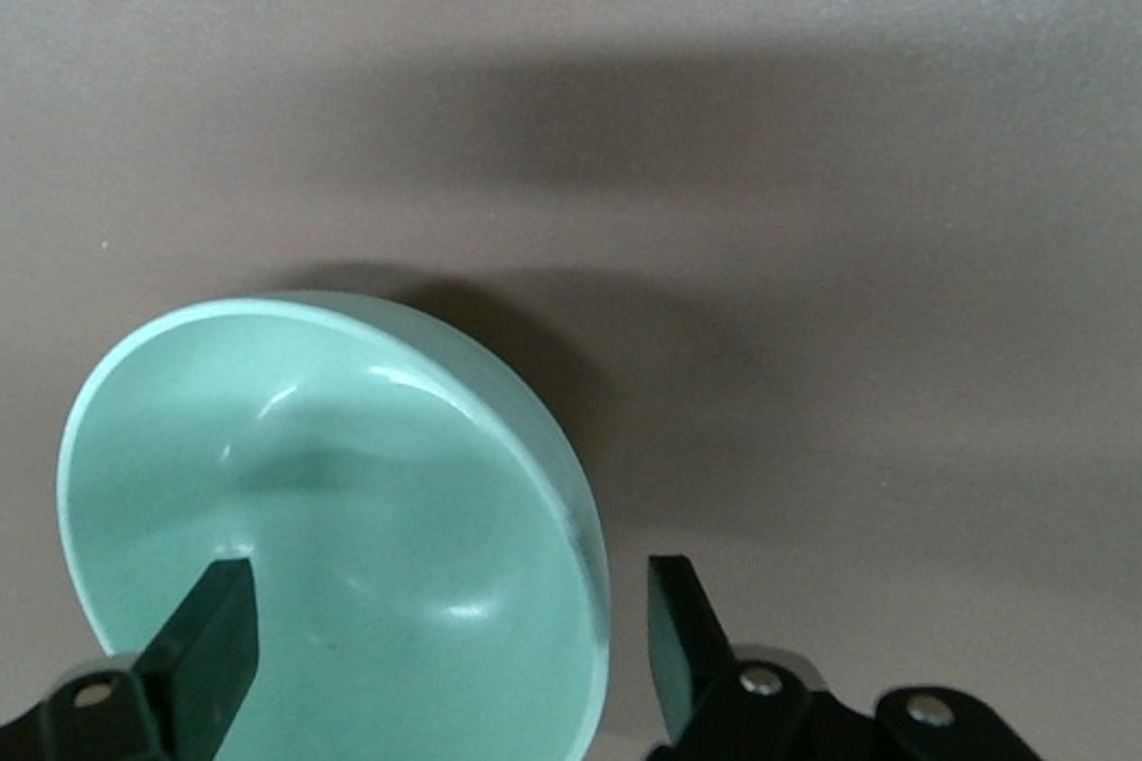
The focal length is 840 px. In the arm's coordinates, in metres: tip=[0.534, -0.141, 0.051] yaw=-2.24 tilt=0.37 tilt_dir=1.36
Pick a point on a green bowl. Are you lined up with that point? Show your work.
Green bowl: at (330, 439)
Going straight down, the gripper lands at: (520, 477)
Offset right in the image ≈ -0.054 m
Offset up in the image ≈ 0.002 m
Image right, in the arm's axes = (cos(yaw), sin(yaw)) = (cos(-2.24), sin(-2.24)) = (-0.620, -0.784)
Image up, in the arm's axes = (-sin(yaw), cos(yaw)) = (0.784, -0.620)
Move = offset right × image right + offset up × image up = -0.054 × (-0.620, -0.784) + 0.002 × (0.784, -0.620) = (0.035, 0.041) m
New position = tip + move = (0.534, -0.141) + (0.035, 0.041) = (0.569, -0.100) m
Length of the move = √(0.035² + 0.041²) = 0.054 m
Lined up (within 0.02 m)? 0.054 ≥ 0.02, so no
